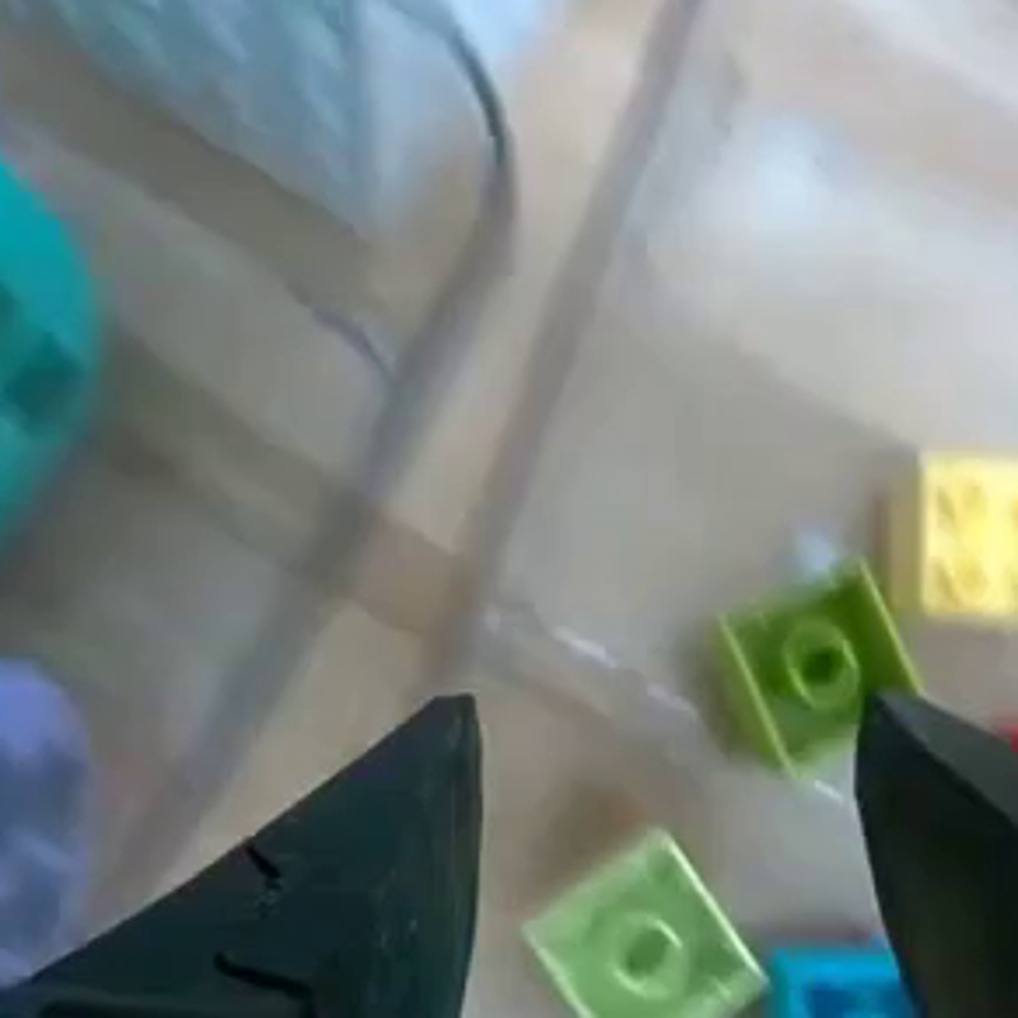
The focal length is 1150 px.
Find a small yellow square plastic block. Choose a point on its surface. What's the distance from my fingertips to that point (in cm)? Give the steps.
Where the fingertips would meet: pixel (695, 763), depth ≈ 10.9 cm
Small yellow square plastic block: pixel (984, 512), depth ≈ 23.7 cm
Ahead = object depth − fingertip depth = 23.7 − 10.9 = 12.8 cm
Right of the fingertips ≈ 7.2 cm
Down from the fingertips ≈ -3.0 cm
Distance = √(ahead² + right² + down²) = √(12.8² + 7.2² + (-3.0)²) = 15.0 cm
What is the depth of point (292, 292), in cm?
24.4
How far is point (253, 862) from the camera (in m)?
0.072
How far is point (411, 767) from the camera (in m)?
0.088
